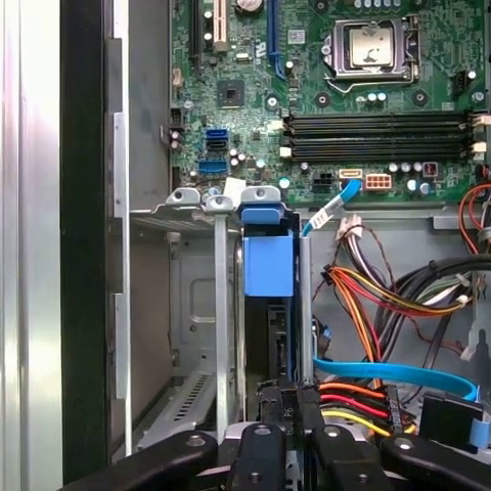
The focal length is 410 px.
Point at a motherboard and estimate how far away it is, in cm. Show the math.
Pixel: (301, 96)
Opposite edges: (171, 103), (486, 103)
Span in pixels = 486 - 171 = 315 px
Real span ~ 24.8 cm
Distance from the camera = focal length * real span / span in pixels = 410 * 24.8 / 315 = 32.3 cm
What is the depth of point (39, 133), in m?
0.349
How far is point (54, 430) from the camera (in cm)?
34.6
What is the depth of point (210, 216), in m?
0.197
